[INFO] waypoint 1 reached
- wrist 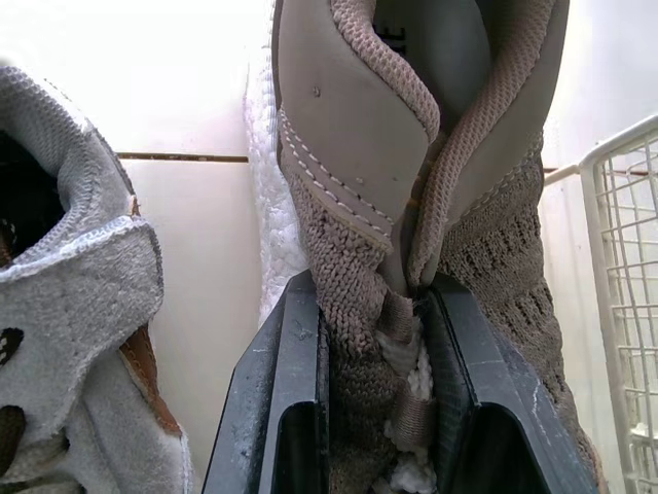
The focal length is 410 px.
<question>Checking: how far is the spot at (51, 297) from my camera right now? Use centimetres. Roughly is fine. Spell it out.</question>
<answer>Seven centimetres</answer>
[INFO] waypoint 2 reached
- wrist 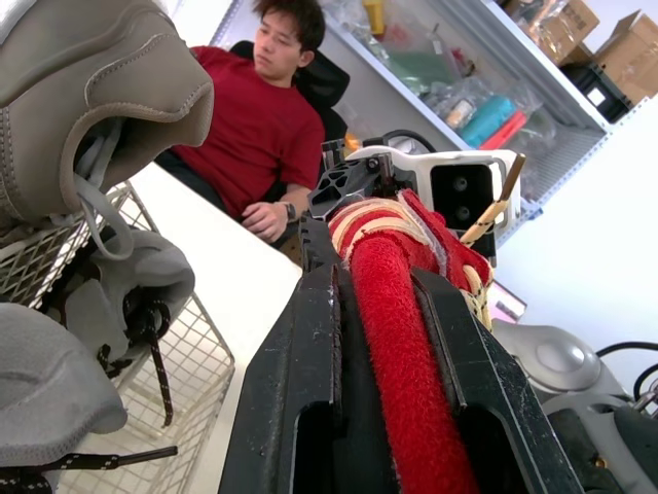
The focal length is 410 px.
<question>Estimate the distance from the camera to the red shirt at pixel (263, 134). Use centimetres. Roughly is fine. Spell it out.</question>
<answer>One hundred thirteen centimetres</answer>
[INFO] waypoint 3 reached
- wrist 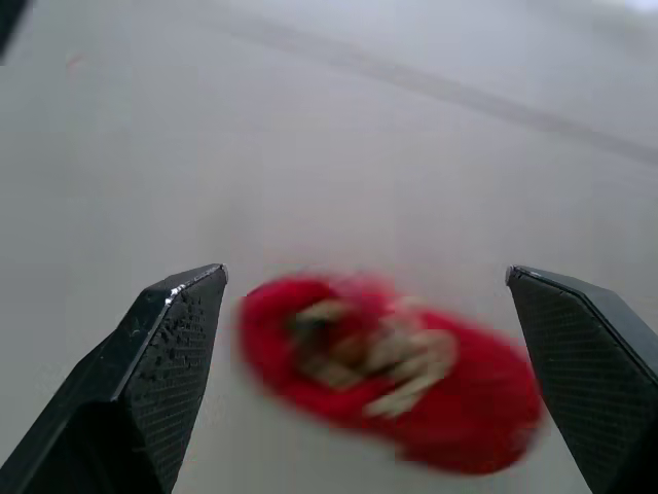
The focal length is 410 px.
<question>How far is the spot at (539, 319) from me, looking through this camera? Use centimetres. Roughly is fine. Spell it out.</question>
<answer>Nine centimetres</answer>
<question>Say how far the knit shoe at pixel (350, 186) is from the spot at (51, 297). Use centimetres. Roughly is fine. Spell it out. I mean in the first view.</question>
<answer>Six centimetres</answer>
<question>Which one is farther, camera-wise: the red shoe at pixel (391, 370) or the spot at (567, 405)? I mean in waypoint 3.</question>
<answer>The red shoe at pixel (391, 370)</answer>
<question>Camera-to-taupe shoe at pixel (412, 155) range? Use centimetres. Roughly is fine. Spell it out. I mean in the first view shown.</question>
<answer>Six centimetres</answer>
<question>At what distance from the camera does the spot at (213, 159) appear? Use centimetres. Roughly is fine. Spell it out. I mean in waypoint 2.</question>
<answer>One hundred ten centimetres</answer>
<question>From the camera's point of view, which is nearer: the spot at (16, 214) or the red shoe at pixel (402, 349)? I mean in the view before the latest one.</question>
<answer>The red shoe at pixel (402, 349)</answer>
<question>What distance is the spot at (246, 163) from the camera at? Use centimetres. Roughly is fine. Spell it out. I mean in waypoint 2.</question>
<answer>One hundred fourteen centimetres</answer>
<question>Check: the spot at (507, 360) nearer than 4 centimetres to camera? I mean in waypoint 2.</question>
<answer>Nope</answer>
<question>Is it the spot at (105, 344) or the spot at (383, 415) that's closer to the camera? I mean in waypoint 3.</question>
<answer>The spot at (105, 344)</answer>
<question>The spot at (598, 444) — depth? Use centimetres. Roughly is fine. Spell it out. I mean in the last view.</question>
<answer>Seven centimetres</answer>
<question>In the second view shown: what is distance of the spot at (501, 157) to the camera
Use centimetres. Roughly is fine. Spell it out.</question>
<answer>Twenty-one centimetres</answer>
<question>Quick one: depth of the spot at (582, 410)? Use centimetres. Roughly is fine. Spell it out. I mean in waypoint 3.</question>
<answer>Seven centimetres</answer>
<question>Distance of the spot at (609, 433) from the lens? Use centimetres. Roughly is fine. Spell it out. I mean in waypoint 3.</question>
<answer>Six centimetres</answer>
